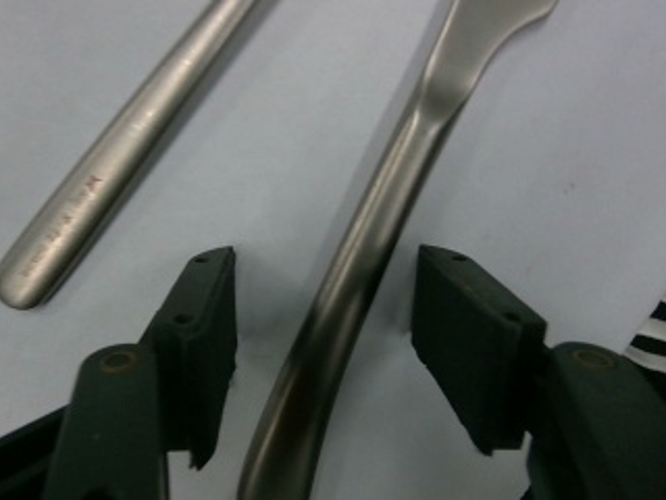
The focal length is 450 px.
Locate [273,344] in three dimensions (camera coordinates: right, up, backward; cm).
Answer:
(-1.4, -2.2, -10.6)

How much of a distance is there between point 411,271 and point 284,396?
4.1cm

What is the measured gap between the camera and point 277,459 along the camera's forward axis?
0.103 m

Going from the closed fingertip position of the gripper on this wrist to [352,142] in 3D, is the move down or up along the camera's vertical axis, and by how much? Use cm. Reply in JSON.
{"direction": "up", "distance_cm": 3.1}

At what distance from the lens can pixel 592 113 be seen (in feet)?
0.352

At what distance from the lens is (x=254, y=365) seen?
104 millimetres

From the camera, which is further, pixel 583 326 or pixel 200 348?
pixel 583 326

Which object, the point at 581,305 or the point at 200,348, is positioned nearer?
the point at 200,348

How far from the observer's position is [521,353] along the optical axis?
0.067 metres

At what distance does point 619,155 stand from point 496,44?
0.038 m

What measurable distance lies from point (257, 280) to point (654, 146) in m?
0.096

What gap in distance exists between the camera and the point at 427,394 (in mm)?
113

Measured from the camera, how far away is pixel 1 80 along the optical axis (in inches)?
3.64

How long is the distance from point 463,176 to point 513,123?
16 millimetres

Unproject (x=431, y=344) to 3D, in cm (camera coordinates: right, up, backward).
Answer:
(1.8, -1.8, -8.7)

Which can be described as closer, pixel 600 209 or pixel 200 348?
pixel 200 348

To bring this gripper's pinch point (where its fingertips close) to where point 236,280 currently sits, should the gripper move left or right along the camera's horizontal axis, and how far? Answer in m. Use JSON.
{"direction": "left", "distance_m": 0.022}

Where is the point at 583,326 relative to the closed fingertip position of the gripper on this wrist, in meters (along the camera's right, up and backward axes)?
(0.060, -0.012, -0.001)

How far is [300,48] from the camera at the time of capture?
99 mm

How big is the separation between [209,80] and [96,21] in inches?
1.08

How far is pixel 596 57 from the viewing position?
10.6 cm

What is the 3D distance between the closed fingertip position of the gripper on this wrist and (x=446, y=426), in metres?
0.047

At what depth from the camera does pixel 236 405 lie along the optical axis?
0.104m

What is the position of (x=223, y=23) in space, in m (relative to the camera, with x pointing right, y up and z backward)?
(-0.024, 0.049, -0.096)
